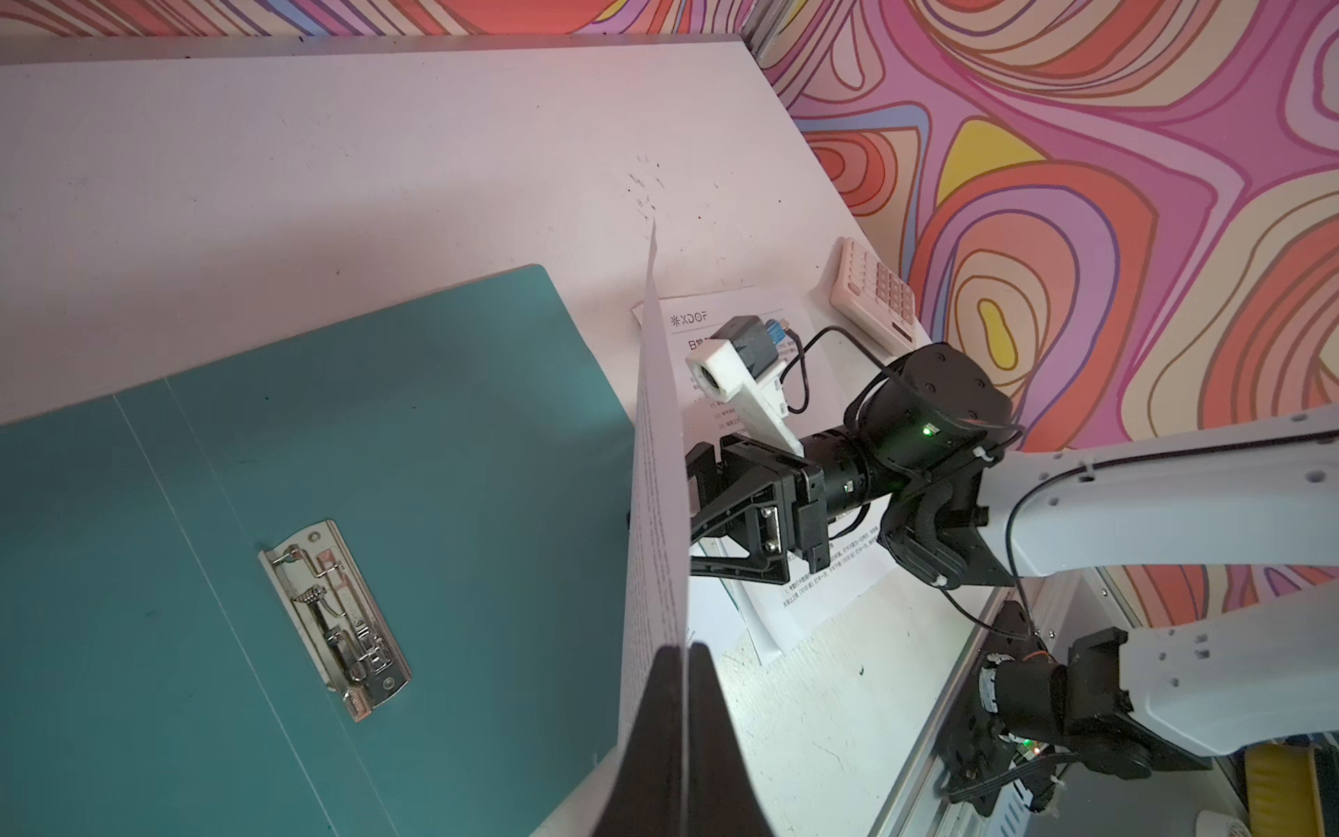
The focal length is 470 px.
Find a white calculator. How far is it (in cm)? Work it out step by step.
Pixel: (872, 294)
Edges: (839, 268), (915, 331)
Apparent size = √((915 − 839)² + (331 − 268)²) = 99 px
True size ≈ 12.0 cm
Distance = focal length × true size ÷ apparent size = 470 × 12.0 ÷ 99 = 57.0 cm
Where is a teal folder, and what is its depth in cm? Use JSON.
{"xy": [429, 423], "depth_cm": 31.0}
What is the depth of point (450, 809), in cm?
25.4
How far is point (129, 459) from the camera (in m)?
0.241
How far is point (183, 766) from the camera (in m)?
0.217
